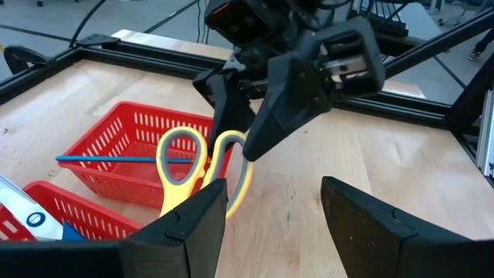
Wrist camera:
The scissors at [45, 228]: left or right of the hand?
Left

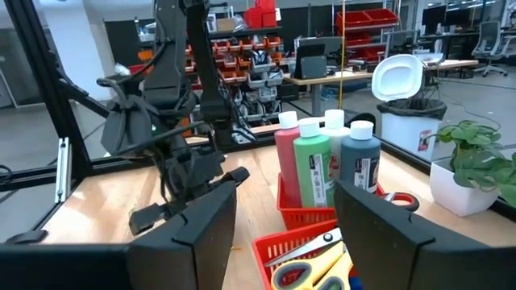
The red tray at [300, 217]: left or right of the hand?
Right

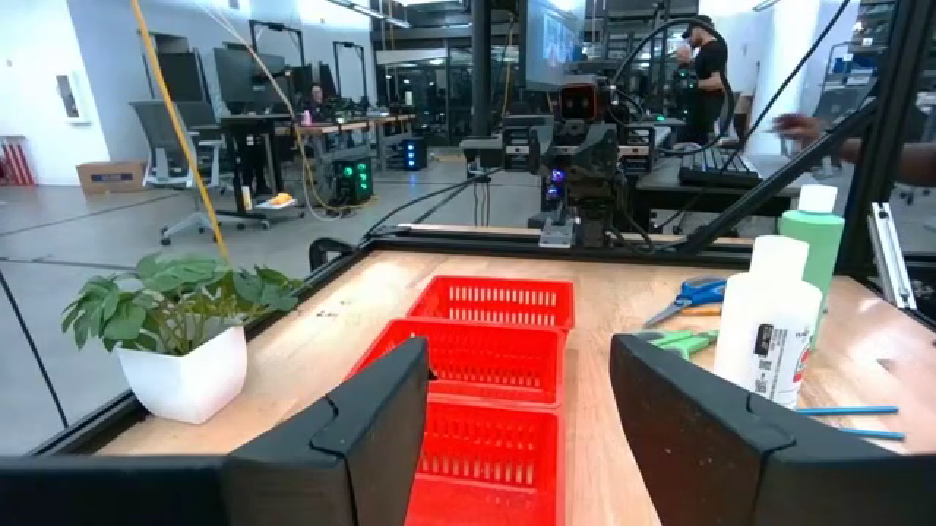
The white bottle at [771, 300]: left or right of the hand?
Right

